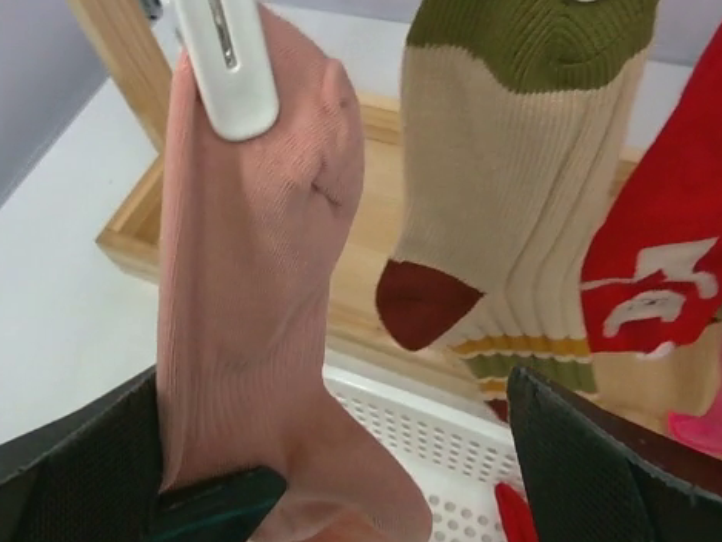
<question>From where this photo was taken, how far away is the green-toed sock at (525, 154)?
(A) 3.6 inches
(B) 7.1 inches</question>
<answer>B</answer>
<question>depth of the white clip at (217, 31)
(A) 7.7 inches
(B) 4.3 inches
(C) 2.3 inches
(D) 1.3 inches</question>
<answer>B</answer>
<question>how about the pale pink sock at (248, 277), is it farther than 7 inches from the camera
(A) Yes
(B) No</question>
<answer>B</answer>
<question>Tell me the distance from the viewpoint to the spot at pixel (304, 13).
(A) 54.6 inches
(B) 101.6 inches
(C) 29.4 inches</question>
<answer>C</answer>
<question>Depth to the spot at pixel (436, 219), please.
(A) 8.4 inches
(B) 13.6 inches
(C) 22.1 inches</question>
<answer>A</answer>
<question>Please determine how far apart the green-toed sock at (525, 154) and the white clip at (217, 31) are.
(A) 7.7 inches
(B) 4.1 inches</question>
<answer>B</answer>
<question>At what distance from the camera does the spot at pixel (171, 220) appear?
(A) 4.6 inches
(B) 9.7 inches</question>
<answer>A</answer>
